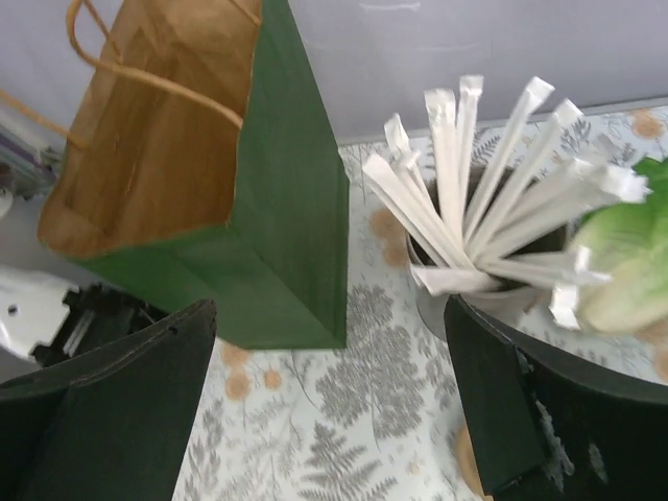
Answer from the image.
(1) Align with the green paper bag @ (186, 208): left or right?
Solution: left
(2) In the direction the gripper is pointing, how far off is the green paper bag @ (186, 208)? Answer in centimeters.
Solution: approximately 17.7 centimeters
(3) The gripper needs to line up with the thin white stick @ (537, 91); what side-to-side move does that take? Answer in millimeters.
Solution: right 126 millimeters
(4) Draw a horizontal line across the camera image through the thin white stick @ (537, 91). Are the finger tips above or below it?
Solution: below
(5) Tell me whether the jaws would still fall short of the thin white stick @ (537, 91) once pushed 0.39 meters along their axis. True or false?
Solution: false
